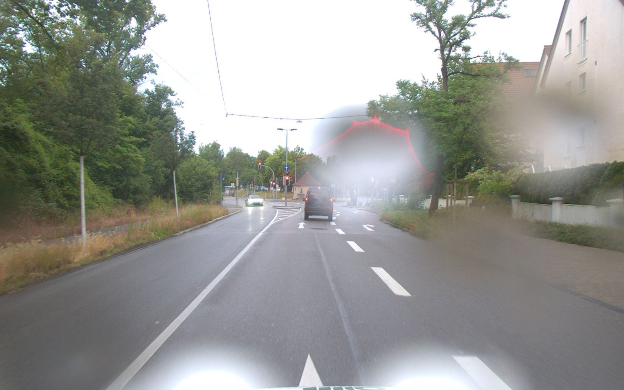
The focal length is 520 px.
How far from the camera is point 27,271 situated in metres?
9.28

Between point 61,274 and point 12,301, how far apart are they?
2442 millimetres

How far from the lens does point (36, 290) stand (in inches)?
337

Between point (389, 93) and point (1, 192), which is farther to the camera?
point (389, 93)

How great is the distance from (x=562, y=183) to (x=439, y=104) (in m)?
5.52

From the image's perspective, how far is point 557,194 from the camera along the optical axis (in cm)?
2051

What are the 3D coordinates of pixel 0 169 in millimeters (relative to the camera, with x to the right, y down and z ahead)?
(-11222, -750, 18618)

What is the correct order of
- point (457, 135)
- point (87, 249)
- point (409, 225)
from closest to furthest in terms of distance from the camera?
point (87, 249) < point (457, 135) < point (409, 225)

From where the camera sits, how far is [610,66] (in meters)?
23.9

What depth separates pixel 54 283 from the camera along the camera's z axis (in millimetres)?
9434

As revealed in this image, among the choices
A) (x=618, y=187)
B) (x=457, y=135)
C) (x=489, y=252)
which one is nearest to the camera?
(x=489, y=252)

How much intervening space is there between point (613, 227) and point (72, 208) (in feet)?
70.2

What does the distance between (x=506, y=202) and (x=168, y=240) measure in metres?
15.6

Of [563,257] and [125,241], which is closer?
[563,257]

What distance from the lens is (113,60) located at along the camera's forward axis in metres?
12.9

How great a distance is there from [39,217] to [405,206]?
59.1ft

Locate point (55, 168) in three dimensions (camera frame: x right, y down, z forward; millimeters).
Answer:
(-11786, -997, 23638)

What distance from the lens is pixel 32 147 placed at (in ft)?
72.0

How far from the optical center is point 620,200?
1629cm

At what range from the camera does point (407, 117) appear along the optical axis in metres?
22.0

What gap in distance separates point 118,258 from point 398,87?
14411 mm

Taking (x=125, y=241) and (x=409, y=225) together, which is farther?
(x=409, y=225)

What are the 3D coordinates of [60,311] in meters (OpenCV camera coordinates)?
(-3.40, 1.52, 6.97)
